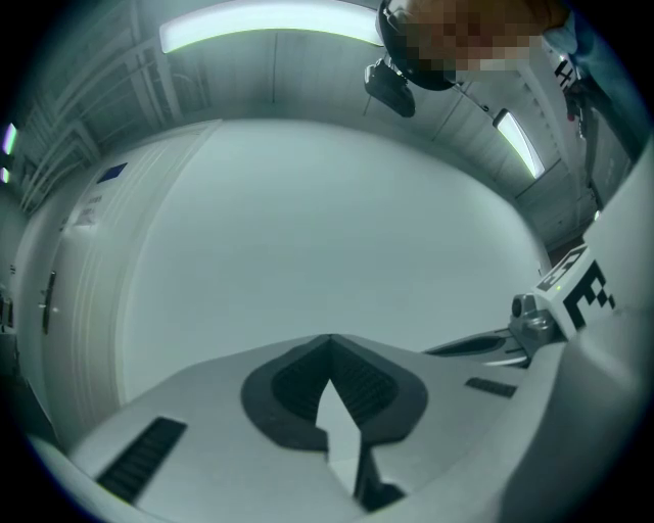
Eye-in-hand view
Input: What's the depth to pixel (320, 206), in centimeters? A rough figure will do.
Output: 43 cm
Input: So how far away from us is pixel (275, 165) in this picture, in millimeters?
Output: 462 mm
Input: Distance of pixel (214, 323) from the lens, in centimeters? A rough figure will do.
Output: 28 cm
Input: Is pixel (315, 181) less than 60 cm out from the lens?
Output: yep
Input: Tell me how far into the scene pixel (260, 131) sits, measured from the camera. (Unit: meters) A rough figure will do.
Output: 0.53 m
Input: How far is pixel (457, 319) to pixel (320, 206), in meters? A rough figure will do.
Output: 0.57 m
